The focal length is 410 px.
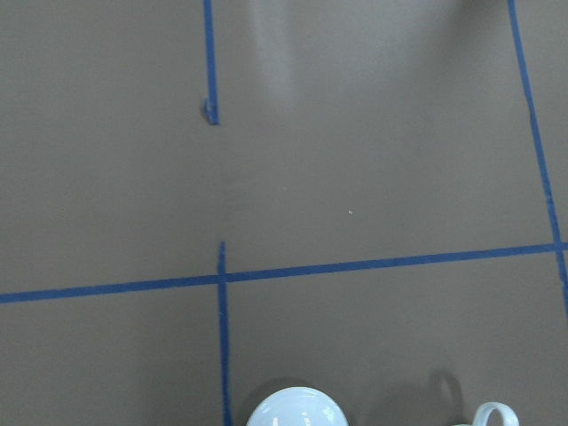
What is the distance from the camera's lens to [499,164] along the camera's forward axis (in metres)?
0.51

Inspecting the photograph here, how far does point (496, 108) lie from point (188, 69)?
382mm

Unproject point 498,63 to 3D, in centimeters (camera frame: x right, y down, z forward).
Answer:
(27.6, -19.5, 52.9)

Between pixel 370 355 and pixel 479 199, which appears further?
pixel 479 199

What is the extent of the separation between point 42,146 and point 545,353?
61.3cm

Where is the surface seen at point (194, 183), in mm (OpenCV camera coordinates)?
(-100, -35, 461)

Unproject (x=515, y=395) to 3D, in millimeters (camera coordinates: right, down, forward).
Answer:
(260, 203, 461)

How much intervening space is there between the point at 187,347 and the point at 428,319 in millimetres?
267

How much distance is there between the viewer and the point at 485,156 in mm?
505

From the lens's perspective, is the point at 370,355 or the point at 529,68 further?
the point at 529,68

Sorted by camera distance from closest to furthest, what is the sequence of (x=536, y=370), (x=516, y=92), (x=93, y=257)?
(x=93, y=257) < (x=536, y=370) < (x=516, y=92)

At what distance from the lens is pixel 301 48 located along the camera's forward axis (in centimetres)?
50.2

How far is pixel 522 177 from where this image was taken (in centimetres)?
50.5

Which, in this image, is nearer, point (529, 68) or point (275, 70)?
point (275, 70)

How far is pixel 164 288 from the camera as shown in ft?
1.44

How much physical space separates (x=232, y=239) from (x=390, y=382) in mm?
233

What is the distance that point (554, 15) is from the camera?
0.55 meters

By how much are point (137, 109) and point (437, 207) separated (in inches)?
14.42

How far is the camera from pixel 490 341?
46.8 centimetres

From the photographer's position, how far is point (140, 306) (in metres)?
0.43

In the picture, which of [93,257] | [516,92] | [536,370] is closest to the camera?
[93,257]

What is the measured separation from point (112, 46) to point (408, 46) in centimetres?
35.9

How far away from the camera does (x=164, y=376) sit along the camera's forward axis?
0.43 meters
